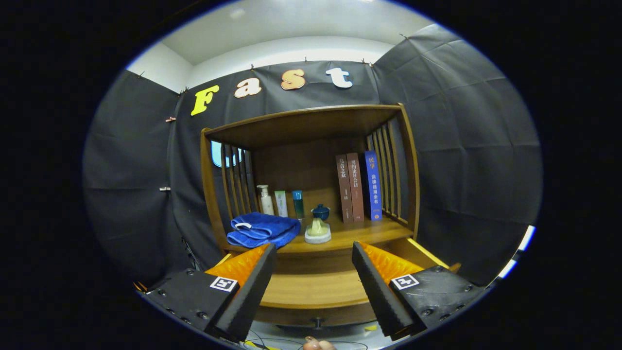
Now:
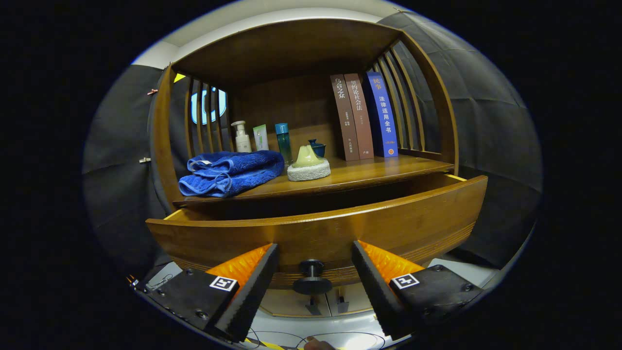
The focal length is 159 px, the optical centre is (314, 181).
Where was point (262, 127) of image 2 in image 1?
[282, 192]
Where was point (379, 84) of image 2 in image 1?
[373, 162]
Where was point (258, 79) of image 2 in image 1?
[277, 145]
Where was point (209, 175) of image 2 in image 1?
[254, 236]
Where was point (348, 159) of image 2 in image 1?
[345, 222]
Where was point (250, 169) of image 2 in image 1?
[280, 234]
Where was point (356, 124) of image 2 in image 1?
[353, 198]
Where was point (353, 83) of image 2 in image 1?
[352, 163]
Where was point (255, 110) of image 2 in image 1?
[274, 171]
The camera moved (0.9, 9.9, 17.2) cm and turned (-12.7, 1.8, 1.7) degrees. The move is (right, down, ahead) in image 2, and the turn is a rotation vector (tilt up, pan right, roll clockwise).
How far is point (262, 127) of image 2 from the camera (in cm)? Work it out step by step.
Same point in image 1: (282, 192)
Lens distortion: too large to triangulate
Depth by eye ≈ 43.0 cm
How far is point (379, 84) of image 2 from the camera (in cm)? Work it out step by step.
Same point in image 1: (373, 162)
Lens distortion: too large to triangulate
Depth by eye ≈ 30.0 cm
